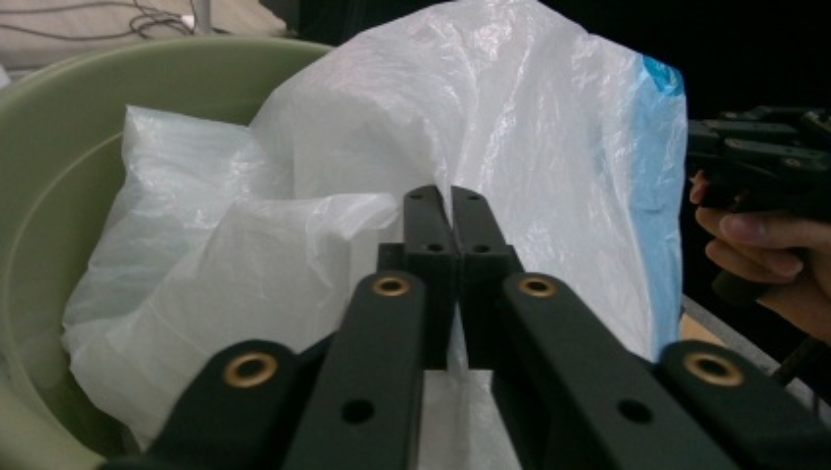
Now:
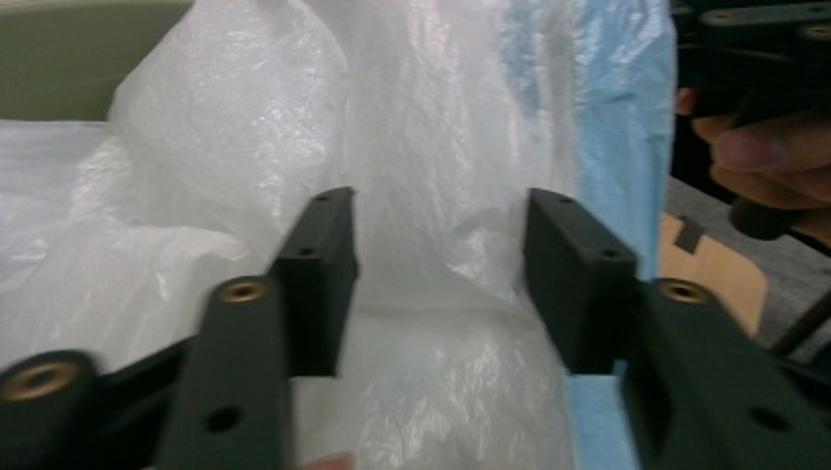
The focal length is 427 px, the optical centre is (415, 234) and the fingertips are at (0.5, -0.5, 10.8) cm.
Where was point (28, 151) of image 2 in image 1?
[199, 143]
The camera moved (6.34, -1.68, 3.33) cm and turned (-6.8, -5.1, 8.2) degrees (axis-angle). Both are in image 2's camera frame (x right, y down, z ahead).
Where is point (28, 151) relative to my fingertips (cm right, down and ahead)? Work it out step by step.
Same point in image 1: (199, 143)
Lens distortion: small
With the camera's turn undone = (199, 143) rotated by (6.8, 5.1, -8.2) degrees = (225, 123)
Shift in x = 225 − 28 = 197 px
Pixels from centre = 225 − 415 = -190 px
Depth = (focal length × move right − pixels from centre × move ahead) ÷ shift = (427 × 6.34 − (-190) × 3.33) ÷ 197 = (2707.18 − (-632.7)) ÷ 197 = 3339.88 ÷ 197 = 17.0 cm
Right of the camera ≈ -15.6 cm
Down from the camera ≈ -3.4 cm
From the fingertips = (right, down, depth) − fingertips = (-15.6, -3.4, 17.0) − (0.5, -0.5, 10.8) = (-16.1, -2.9, 6.2) cm
Between the fingers? no
